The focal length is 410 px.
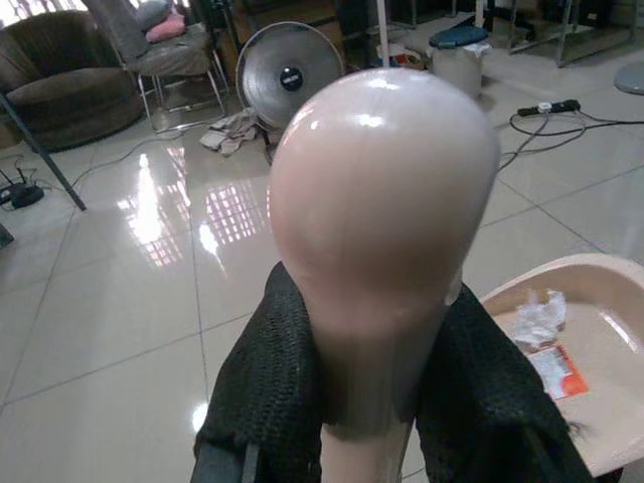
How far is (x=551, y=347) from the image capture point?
475 millimetres

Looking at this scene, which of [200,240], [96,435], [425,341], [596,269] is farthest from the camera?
[200,240]

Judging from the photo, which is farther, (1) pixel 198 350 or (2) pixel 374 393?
(1) pixel 198 350

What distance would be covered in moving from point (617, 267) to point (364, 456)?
1.487 ft

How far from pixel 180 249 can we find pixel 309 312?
1309mm

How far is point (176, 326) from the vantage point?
1048 mm

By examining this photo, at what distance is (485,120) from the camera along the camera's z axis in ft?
0.20

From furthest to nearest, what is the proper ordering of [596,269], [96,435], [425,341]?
[96,435] → [596,269] → [425,341]

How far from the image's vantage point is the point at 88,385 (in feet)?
3.16

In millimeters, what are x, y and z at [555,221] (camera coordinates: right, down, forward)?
(597, -55, 1054)

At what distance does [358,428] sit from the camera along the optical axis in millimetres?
75

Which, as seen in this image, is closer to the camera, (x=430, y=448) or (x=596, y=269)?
(x=430, y=448)

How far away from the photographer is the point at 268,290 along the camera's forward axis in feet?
0.25

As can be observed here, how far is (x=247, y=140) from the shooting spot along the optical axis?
1.79m

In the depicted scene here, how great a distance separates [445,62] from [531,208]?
0.71 metres

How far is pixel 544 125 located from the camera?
1.40 meters

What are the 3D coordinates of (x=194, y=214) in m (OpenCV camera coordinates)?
(-0.454, -0.097, 1.425)

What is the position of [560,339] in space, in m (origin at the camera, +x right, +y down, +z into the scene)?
(0.274, 0.112, 0.472)

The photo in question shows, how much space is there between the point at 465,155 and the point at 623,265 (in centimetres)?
47.1

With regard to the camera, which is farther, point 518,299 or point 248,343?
point 518,299

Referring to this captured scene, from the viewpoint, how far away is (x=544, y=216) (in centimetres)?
107.4

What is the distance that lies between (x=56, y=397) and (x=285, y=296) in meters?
1.14

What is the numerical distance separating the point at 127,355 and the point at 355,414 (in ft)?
3.56
